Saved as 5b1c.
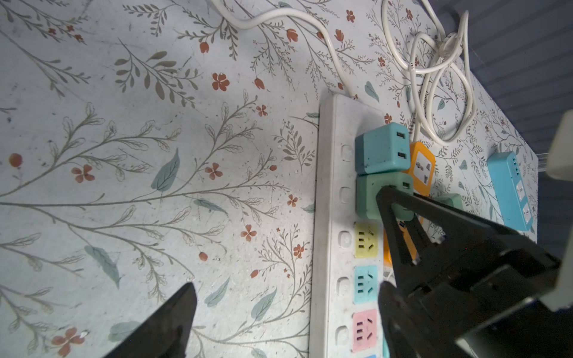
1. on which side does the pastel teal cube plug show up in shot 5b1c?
right
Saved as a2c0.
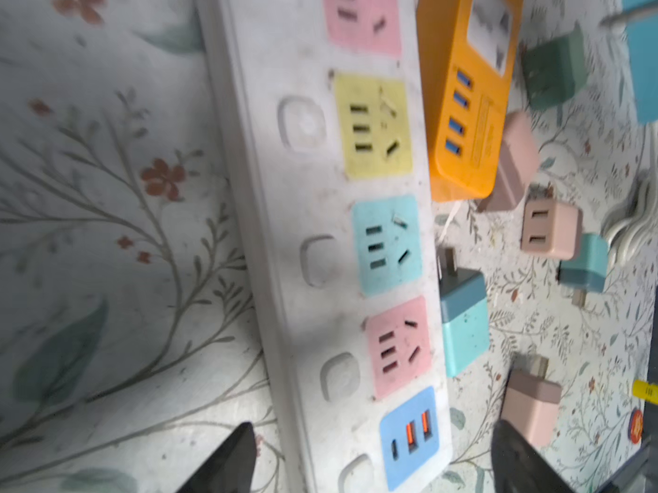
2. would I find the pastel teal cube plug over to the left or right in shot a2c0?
right
